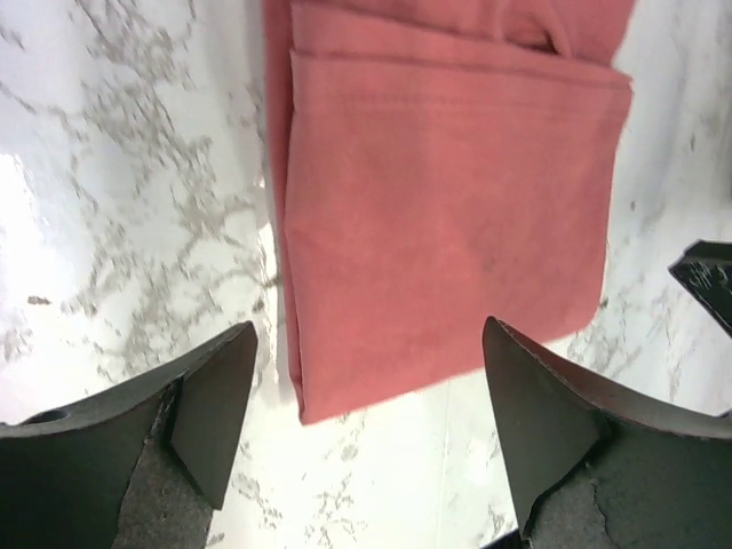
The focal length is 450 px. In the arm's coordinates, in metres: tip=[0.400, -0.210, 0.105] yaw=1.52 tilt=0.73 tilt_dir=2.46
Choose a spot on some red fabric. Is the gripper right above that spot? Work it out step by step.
Red fabric: pixel (446, 132)
Going straight down, the gripper lands at: (291, 271)
Offset right in the picture ≈ 0.081 m
Offset up in the picture ≈ 0.064 m
Picture right, in the arm's axes = (cos(yaw), sin(yaw)) = (cos(1.52), sin(1.52)) = (0.051, 0.999)
Picture up, in the arm's axes = (-sin(yaw), cos(yaw)) = (-0.999, 0.051)
Move = offset right × picture right + offset up × picture up = 0.081 × (0.051, 0.999) + 0.064 × (-0.999, 0.051) = (-0.060, 0.084) m
Goal = tip + move = (0.400, -0.210) + (-0.060, 0.084) = (0.340, -0.126) m
Length of the move = √((-0.060)² + 0.084²) = 0.103 m
Lined up (within 0.02 m)? 0.103 ≥ 0.02, so no
